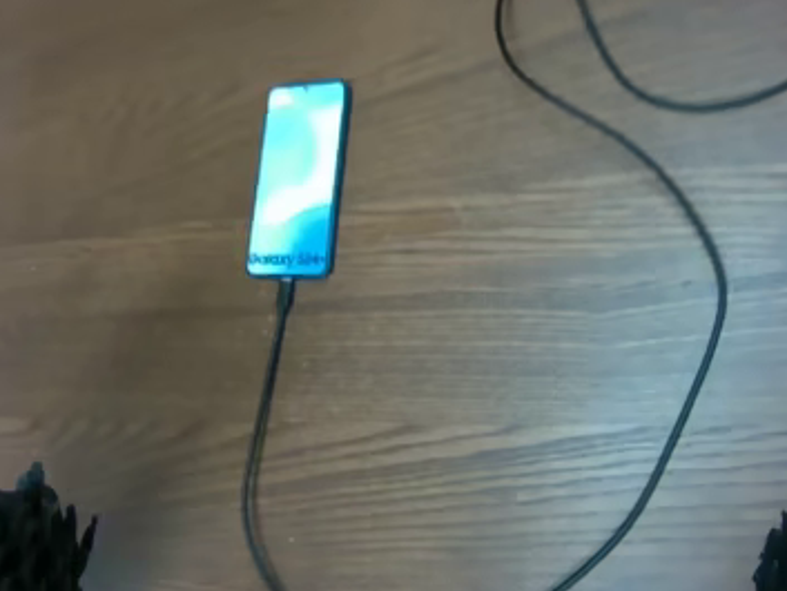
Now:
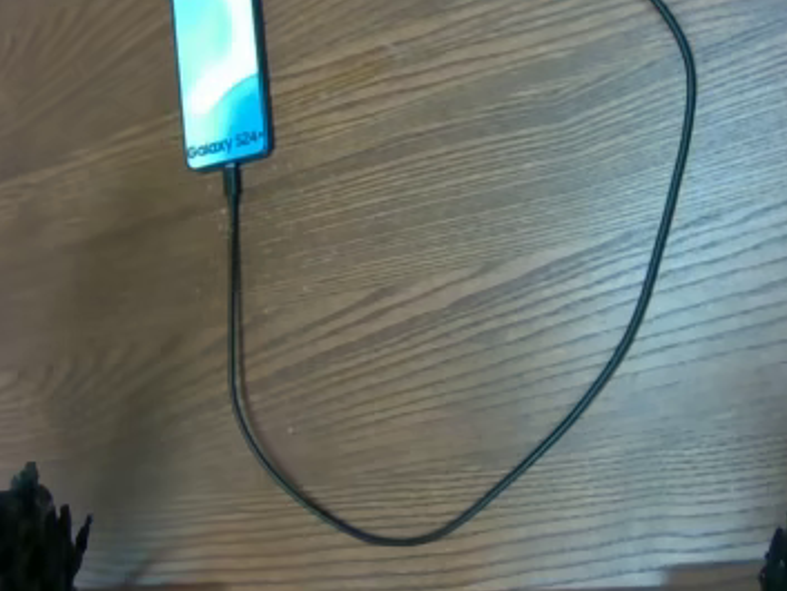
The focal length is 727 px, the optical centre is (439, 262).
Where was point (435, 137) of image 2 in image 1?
[484, 299]
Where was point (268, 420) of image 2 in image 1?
[271, 525]
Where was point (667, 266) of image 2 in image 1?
[674, 465]
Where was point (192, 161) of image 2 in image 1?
[252, 267]
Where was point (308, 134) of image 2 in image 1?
[366, 269]
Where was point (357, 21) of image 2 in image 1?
[432, 179]
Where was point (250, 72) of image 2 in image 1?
[324, 201]
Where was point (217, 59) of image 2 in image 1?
[296, 181]
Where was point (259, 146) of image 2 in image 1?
[318, 268]
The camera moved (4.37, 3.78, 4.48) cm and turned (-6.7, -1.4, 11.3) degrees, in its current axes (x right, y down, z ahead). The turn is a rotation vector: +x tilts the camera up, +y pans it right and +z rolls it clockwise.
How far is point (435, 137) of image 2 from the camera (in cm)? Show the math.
Same point in image 1: (484, 299)
Lens distortion: small
Corrected for the turn = (484, 299) rotated by (6.7, 1.4, -11.3) degrees = (500, 203)
Disparity in y = 203 - 137 = 66 px
Pixels from centre = 203 - 262 = -59 px
Depth = (focal length * move down - pixels from centre * move ahead) / disparity = (727 * 3.78 - (-59) * 4.48) / 66 = (2748.06 - (-264.32)) / 66 = 3012.38 / 66 = 45.6 cm
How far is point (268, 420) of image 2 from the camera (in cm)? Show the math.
Same point in image 1: (271, 525)
Lens distortion: small
Corrected for the turn = (271, 525) rotated by (6.7, 1.4, -11.3) degrees = (340, 457)
Disparity in x = 340 - 268 = 72 px
Pixels from centre = 340 - 439 = -99 px
Depth = (focal length * move right - pixels from centre * move ahead) / disparity = (727 * 4.37 - (-99) * 4.48) / 72 = (3176.99 - (-443.52)) / 72 = 3620.51 / 72 = 50.3 cm
